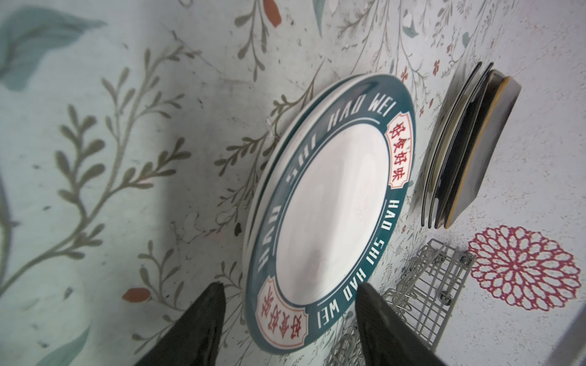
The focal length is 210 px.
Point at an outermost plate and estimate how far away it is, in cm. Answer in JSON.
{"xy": [285, 324], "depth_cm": 13.1}
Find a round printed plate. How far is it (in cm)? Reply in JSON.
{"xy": [320, 239], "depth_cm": 14.9}
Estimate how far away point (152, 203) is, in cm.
8.5
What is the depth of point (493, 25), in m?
0.338
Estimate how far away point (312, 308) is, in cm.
15.7
